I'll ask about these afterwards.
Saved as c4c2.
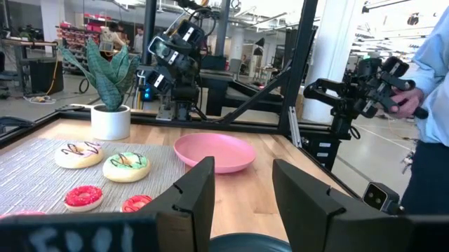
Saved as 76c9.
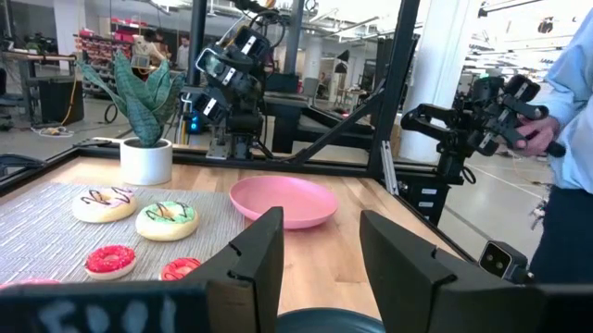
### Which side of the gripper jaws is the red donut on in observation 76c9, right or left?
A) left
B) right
A)

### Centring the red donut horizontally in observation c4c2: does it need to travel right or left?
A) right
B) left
A)

